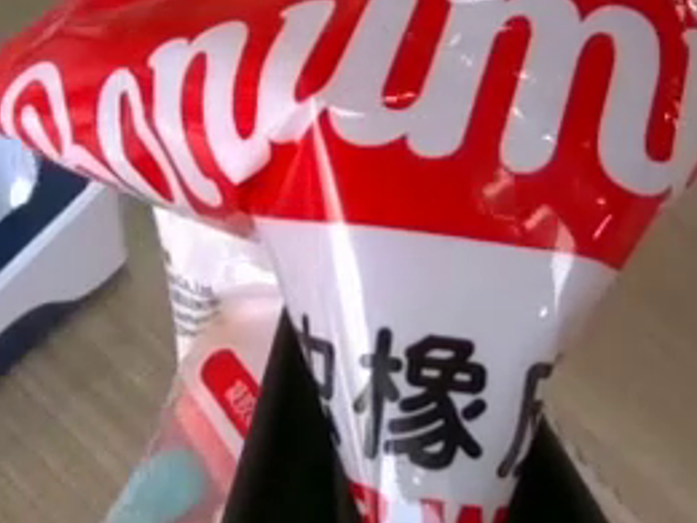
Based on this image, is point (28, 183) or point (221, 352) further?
point (28, 183)

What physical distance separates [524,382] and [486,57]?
2.8cm

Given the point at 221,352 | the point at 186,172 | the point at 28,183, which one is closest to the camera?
the point at 186,172

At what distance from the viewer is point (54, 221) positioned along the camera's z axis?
24.7 centimetres

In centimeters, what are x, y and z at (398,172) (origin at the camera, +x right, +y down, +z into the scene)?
(0.4, -0.7, 7.4)

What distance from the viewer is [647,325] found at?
1.163 ft

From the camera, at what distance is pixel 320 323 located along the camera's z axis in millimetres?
76

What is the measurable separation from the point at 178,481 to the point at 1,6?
0.906 ft

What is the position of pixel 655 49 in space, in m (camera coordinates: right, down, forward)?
(0.027, -0.018, 0.080)

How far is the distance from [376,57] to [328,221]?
0.02 m

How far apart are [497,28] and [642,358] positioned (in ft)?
0.96

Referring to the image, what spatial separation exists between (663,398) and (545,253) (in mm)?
296

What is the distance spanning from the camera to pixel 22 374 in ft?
0.95

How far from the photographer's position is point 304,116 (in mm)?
78

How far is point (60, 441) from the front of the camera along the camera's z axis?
284 mm

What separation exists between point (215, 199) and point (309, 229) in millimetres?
18

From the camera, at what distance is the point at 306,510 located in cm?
7.8

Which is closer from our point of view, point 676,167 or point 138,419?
point 676,167

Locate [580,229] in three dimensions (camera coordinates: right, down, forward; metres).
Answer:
(0.019, -0.002, 0.072)

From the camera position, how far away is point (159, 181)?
9.7cm

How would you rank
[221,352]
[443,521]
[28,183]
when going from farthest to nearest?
[28,183], [221,352], [443,521]

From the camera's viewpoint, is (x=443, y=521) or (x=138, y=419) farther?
(x=138, y=419)

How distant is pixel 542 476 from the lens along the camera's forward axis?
3.33 inches
